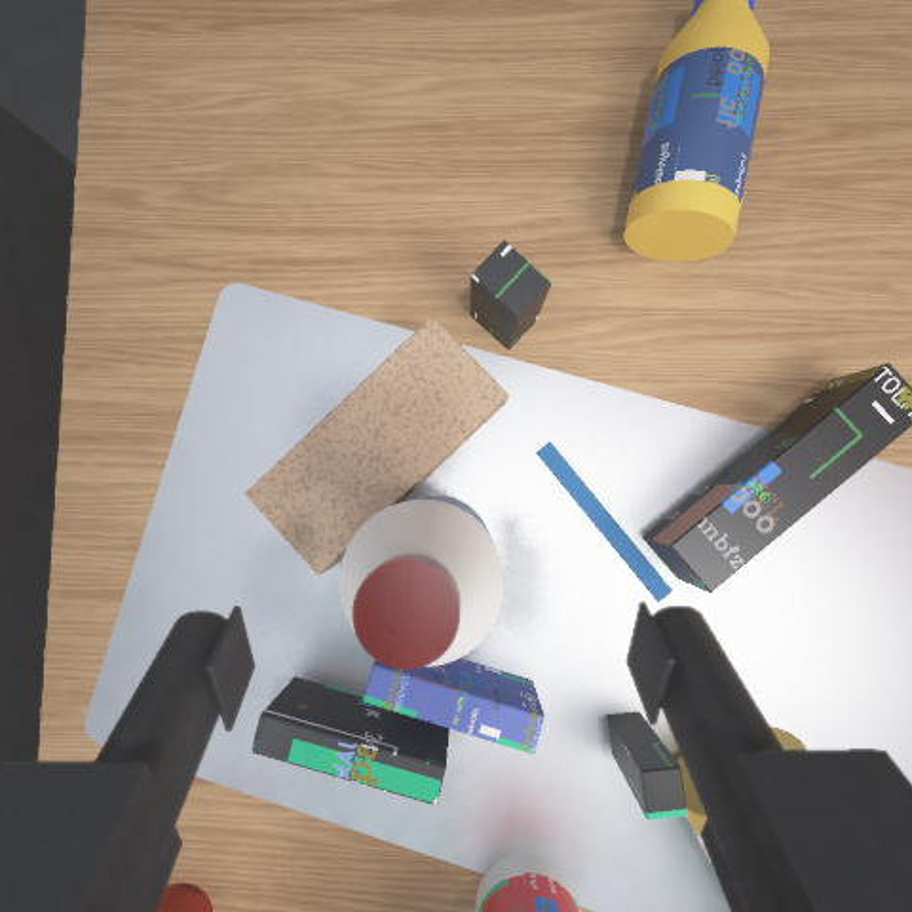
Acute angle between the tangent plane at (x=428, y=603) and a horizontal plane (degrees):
0
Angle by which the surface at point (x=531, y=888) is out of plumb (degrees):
0
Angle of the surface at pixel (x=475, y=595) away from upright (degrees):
29
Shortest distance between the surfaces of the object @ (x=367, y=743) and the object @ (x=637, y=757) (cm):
8.6
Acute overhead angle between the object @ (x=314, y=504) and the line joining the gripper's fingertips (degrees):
43
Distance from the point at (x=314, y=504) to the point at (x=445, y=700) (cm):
11.5
